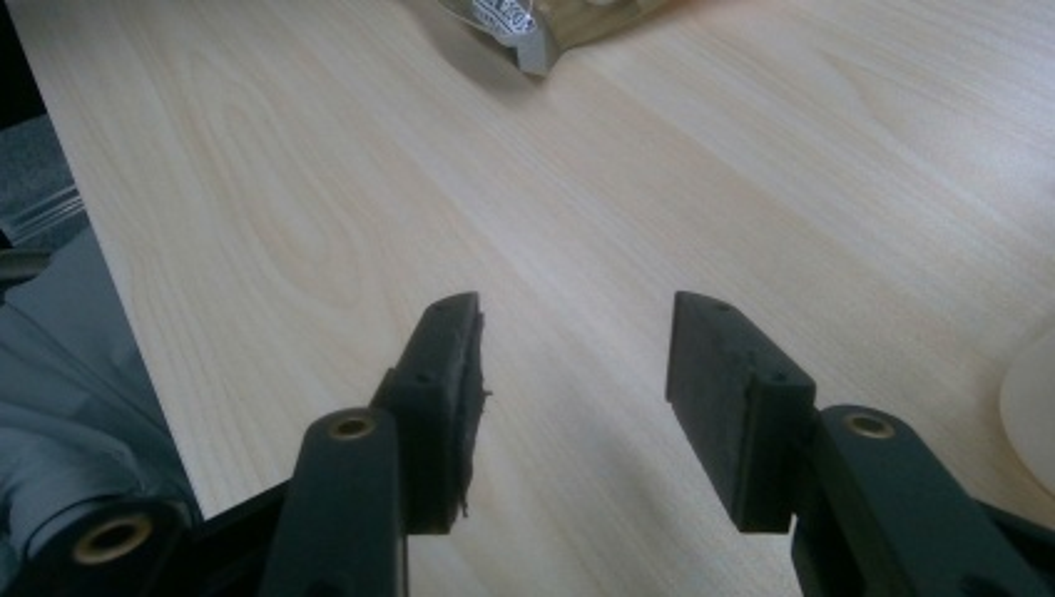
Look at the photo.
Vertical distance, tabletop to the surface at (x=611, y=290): 0 millimetres.
